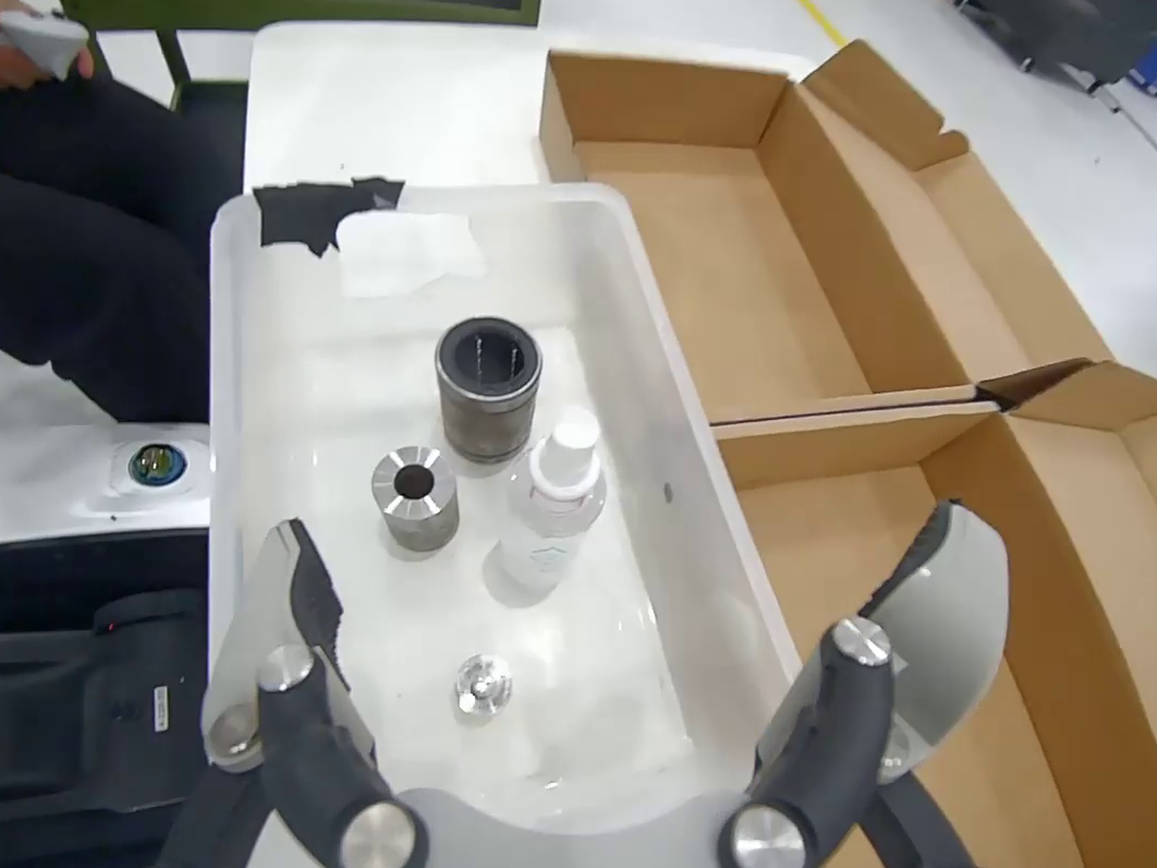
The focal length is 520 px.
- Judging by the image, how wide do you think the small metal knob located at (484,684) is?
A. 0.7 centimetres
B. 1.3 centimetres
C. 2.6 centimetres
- C
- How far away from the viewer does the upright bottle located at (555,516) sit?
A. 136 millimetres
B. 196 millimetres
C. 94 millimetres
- B
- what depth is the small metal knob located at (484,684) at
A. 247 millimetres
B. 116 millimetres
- A
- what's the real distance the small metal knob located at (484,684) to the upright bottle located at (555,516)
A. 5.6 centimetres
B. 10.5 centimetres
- B
